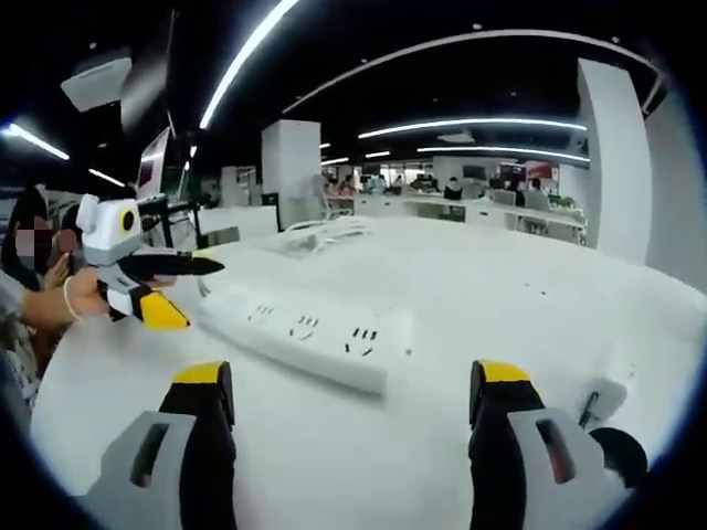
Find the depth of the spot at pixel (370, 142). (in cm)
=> I'd estimate 477.3 cm.
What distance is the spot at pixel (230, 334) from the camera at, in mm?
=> About 187 mm from the camera.
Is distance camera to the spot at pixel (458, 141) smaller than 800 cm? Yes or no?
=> yes
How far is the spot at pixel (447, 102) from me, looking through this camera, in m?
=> It's 3.264 m away.
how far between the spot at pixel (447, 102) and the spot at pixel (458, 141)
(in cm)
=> About 108.5 cm, straight-line.
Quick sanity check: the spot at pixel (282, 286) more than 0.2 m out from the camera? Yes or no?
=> yes
